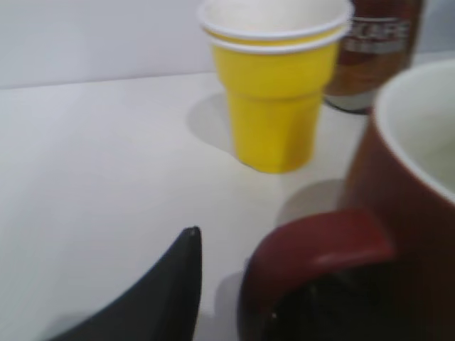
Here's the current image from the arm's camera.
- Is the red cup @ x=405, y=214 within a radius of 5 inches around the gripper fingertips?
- Yes.
